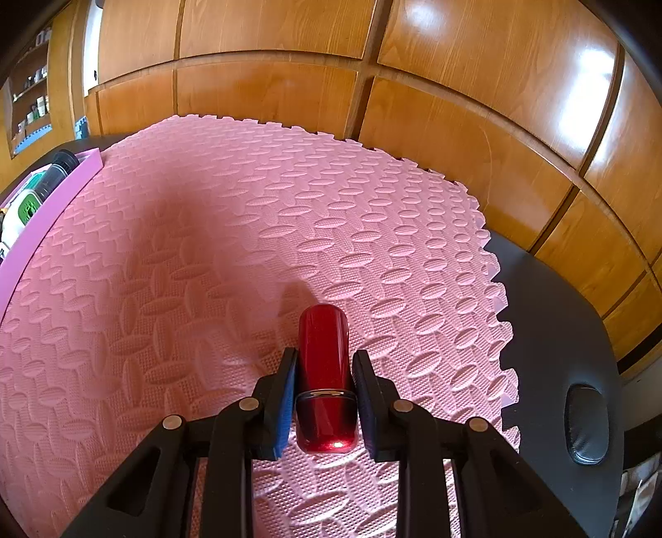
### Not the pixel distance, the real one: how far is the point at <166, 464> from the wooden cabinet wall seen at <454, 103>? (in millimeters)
~435 millimeters

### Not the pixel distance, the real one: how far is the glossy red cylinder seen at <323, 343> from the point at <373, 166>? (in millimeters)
~268 millimeters

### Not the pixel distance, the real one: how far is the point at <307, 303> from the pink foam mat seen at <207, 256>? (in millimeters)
~76 millimeters

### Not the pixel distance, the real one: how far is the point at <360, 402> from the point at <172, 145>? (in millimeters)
~373 millimeters

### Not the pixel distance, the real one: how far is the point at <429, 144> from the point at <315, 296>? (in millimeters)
~318 millimeters

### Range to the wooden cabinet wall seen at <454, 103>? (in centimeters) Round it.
~25 centimeters

